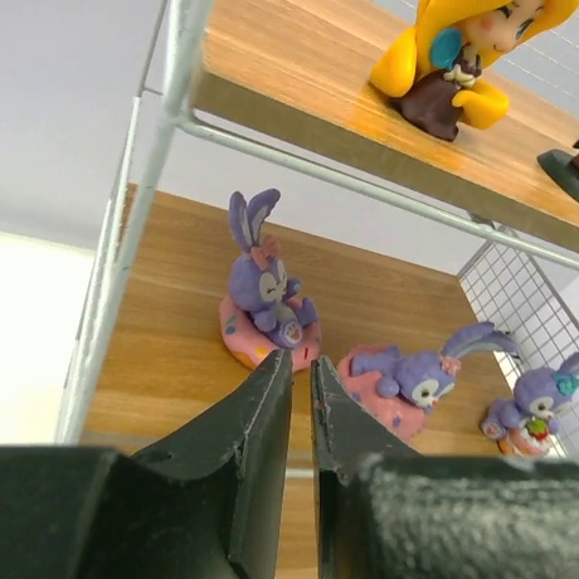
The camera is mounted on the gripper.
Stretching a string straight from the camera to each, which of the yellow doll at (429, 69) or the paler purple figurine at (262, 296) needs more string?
the paler purple figurine
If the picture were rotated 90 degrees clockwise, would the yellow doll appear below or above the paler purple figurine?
below
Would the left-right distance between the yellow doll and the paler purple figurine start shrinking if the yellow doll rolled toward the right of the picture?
no
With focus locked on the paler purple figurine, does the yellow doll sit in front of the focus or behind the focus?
in front of the focus
